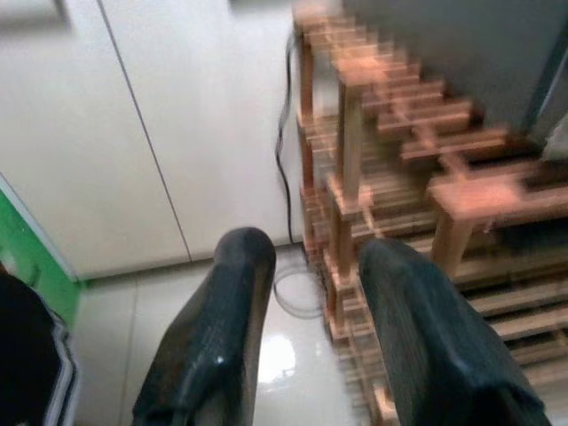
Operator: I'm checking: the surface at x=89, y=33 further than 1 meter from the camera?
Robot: No
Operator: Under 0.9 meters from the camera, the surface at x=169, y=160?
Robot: Yes
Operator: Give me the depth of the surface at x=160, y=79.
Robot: In camera coordinates, the surface at x=160, y=79 has a depth of 0.605 meters.
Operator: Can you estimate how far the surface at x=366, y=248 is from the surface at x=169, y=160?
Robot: The surface at x=366, y=248 lies at a distance from the surface at x=169, y=160 of about 0.673 meters.
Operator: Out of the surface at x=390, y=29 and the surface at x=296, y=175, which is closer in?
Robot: Between the surface at x=296, y=175 and the surface at x=390, y=29, the nearer to the camera turns out to be the surface at x=390, y=29.
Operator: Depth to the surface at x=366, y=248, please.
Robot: The camera is separated from the surface at x=366, y=248 by 0.101 meters.
